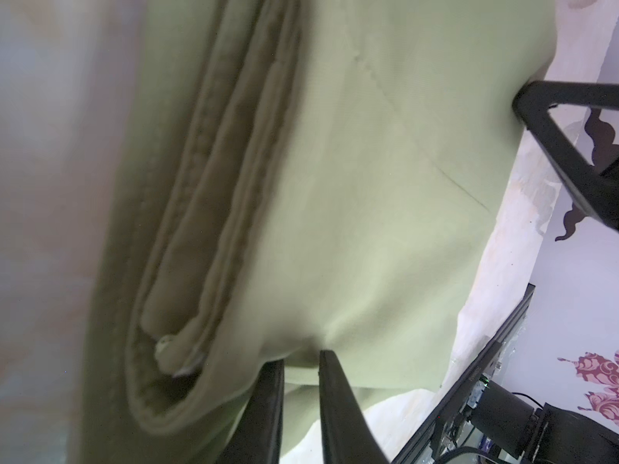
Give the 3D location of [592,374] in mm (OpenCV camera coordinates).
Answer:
(549, 259, 538)

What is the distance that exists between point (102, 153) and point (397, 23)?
0.077m

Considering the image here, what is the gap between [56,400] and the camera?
0.063 meters

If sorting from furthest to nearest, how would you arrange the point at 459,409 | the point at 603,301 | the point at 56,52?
the point at 603,301 > the point at 459,409 > the point at 56,52

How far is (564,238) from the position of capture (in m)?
0.524

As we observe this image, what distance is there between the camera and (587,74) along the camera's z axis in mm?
350

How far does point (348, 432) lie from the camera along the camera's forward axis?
6.3cm

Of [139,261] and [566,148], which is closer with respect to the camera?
[139,261]

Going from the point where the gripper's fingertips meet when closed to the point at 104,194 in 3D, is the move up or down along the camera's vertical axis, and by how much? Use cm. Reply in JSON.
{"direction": "up", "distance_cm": 5.5}

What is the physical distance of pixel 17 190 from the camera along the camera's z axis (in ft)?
0.156

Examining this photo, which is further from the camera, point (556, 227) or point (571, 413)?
point (556, 227)

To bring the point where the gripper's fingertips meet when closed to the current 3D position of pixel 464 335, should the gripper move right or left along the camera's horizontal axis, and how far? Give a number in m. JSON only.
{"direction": "right", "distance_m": 0.181}

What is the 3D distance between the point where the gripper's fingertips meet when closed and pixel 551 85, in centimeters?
18.4

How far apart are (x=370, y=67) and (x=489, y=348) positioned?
493 mm

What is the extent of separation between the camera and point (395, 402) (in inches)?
8.66

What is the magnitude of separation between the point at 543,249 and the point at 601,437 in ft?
1.134

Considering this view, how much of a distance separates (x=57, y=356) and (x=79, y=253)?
0.081 ft

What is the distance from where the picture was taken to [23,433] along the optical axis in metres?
0.061

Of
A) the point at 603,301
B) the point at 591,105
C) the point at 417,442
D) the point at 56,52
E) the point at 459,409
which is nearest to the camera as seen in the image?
the point at 56,52

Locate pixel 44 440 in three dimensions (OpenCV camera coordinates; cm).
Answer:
(-6.7, 4.9, 6.4)

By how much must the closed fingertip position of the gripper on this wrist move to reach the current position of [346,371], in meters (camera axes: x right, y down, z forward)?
(0.022, 0.013, 0.028)

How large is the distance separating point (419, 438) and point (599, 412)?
1.680ft

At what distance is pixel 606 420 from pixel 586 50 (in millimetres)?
634

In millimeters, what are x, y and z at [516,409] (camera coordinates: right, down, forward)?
(259, 208, 345)

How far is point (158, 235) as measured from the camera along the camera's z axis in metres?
0.062

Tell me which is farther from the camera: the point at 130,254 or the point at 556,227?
the point at 556,227

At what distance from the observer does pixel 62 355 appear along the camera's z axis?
6.1 centimetres
